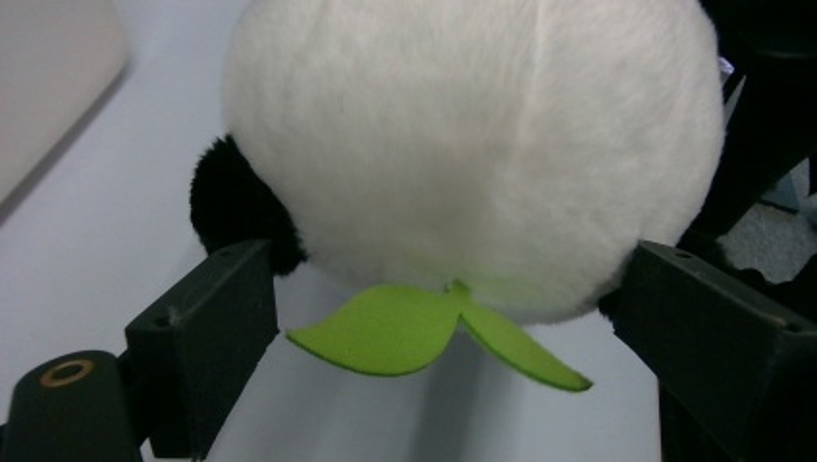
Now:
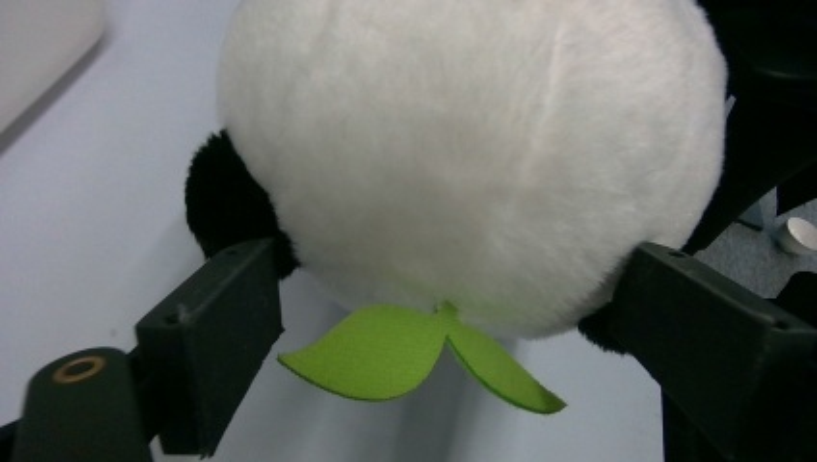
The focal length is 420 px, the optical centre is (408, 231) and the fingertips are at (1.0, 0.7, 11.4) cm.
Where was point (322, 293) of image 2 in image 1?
[331, 287]
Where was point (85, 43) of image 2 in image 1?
[110, 74]
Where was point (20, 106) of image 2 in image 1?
[55, 138]
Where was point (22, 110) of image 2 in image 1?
[57, 141]
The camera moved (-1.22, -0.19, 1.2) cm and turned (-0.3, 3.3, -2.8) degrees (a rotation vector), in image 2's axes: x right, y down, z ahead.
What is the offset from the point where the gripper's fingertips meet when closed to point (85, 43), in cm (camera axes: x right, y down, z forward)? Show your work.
In image 1: (110, 74)
Lens distortion: small
Corrected for the turn = (110, 74) rotated by (0.3, -3.3, 2.8) degrees = (80, 49)
Parallax in y = 49 − 43 = 6 px, too small to triangulate
Depth ≈ 20.1 cm
Right of the camera ≈ -15.6 cm
Down from the camera ≈ -9.1 cm
Offset = (right, down, depth) − fingertips = (-15.6, -9.1, 20.1) − (1.0, 0.7, 11.4) = (-16.6, -9.8, 8.7) cm
Would the fingertips close on that exact spot? no
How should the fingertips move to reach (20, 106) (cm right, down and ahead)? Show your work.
In image 1: (55, 138)
Lens distortion: small
Corrected for the turn = (55, 138) rotated by (0.3, -3.3, 2.8) degrees = (16, 112)
Parallax in y = 112 − 106 = 6 px, too small to triangulate
Depth ≈ 17.7 cm
Right of the camera ≈ -16.5 cm
Down from the camera ≈ -5.3 cm
Offset = (right, down, depth) − fingertips = (-16.5, -5.3, 17.7) − (1.0, 0.7, 11.4) = (-17.5, -6.0, 6.3) cm
Would the fingertips close on that exact spot? no
